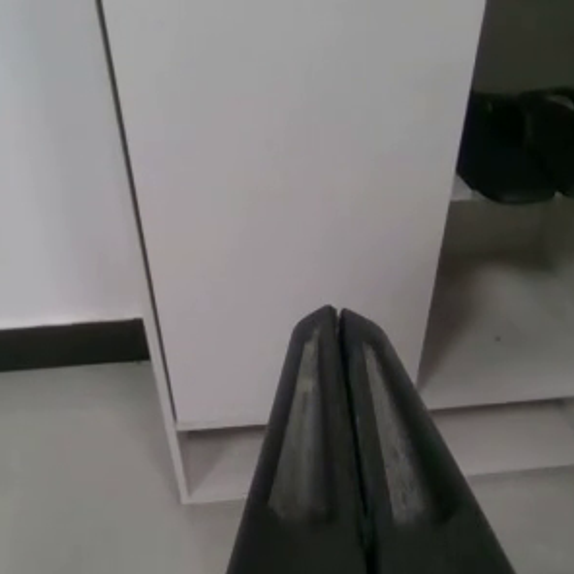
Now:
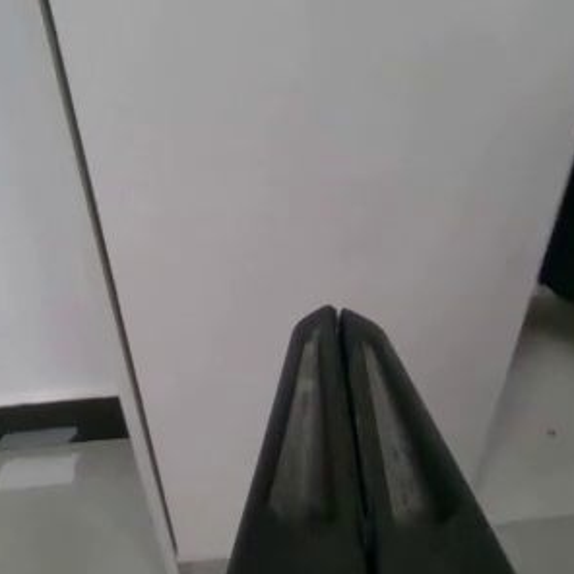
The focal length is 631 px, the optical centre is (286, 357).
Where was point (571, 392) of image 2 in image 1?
[514, 307]
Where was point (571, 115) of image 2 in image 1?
[476, 33]
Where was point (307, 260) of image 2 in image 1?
[275, 158]
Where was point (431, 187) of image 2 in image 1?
[371, 94]
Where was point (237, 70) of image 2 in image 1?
out of view
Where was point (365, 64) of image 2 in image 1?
out of view
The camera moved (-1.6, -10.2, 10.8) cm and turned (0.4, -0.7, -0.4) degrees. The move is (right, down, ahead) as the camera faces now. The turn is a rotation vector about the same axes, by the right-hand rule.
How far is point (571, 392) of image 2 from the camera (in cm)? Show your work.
Match in image 1: (514, 307)
Lens distortion: small
With the camera's turn undone = (514, 307) rotated by (-0.4, 0.7, 0.4) degrees = (523, 313)
Disparity in y = 313 - 392 = -79 px
Pixels from centre = 313 - 357 = -44 px
Depth = (focal length × move down - pixels from centre × move ahead) / disparity = (631 × (-10.2) - (-44) × 10.8) / (-79) = (-6436.2 - (-475.2)) / (-79) = -5961 / (-79) = 75.5 cm
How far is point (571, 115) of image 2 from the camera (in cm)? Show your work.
Match in image 1: (476, 33)
Lens distortion: small
With the camera's turn undone = (476, 33) rotated by (-0.4, 0.7, 0.4) degrees = (486, 39)
Disparity in x = 486 - 571 = -85 px
Pixels from centre = 486 - 286 = 200 px
Depth = (focal length × move right - pixels from centre × move ahead) / disparity = (631 × (-1.6) - 200 × 10.8) / (-85) = (-1009.6 - 2160) / (-85) = -3169.6 / (-85) = 37.3 cm
